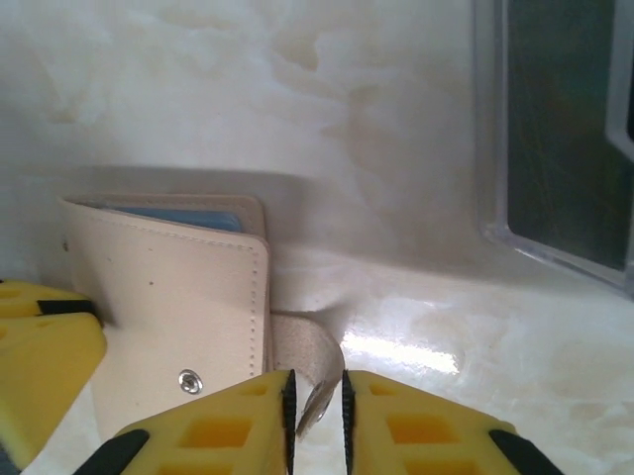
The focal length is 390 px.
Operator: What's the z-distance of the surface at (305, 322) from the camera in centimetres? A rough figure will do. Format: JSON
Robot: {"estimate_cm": 13}
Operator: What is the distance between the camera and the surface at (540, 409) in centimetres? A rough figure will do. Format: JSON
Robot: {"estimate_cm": 12}
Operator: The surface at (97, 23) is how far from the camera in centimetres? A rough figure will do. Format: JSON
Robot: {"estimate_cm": 12}
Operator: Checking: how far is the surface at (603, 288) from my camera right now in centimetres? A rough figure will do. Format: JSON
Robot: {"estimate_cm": 11}
